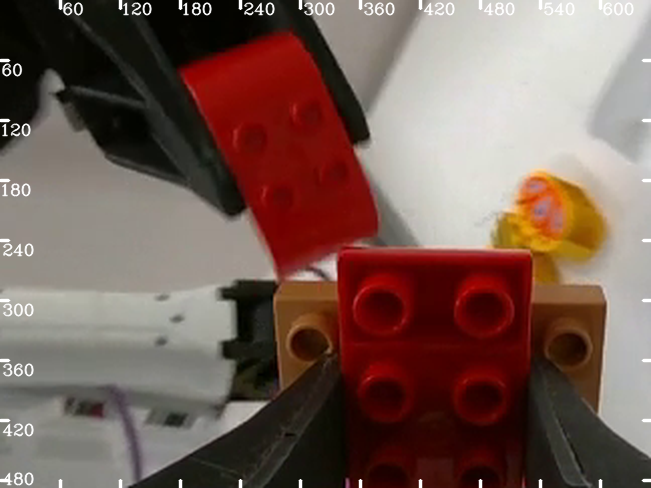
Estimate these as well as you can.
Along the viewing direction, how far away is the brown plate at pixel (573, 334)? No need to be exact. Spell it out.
fourteen centimetres
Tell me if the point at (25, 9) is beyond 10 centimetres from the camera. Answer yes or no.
yes
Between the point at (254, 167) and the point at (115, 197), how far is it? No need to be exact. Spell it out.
sixty-five centimetres
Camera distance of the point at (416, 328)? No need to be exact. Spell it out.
thirteen centimetres
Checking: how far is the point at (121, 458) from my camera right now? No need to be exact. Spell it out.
eighty-four centimetres
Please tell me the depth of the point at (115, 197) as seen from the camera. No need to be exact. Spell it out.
eighty-three centimetres
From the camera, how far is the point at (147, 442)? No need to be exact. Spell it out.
eighty-eight centimetres
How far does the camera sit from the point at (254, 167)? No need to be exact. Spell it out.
twenty centimetres
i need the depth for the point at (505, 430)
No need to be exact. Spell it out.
thirteen centimetres
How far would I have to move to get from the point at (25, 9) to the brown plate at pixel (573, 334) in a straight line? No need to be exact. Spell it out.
eighteen centimetres
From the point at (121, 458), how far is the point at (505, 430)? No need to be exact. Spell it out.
seventy-seven centimetres
